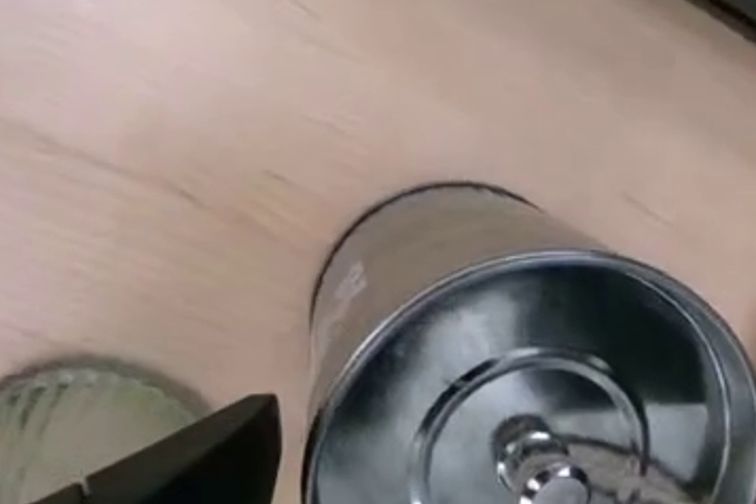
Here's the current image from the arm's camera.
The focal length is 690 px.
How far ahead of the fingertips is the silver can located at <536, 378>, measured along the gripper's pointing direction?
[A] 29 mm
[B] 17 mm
B

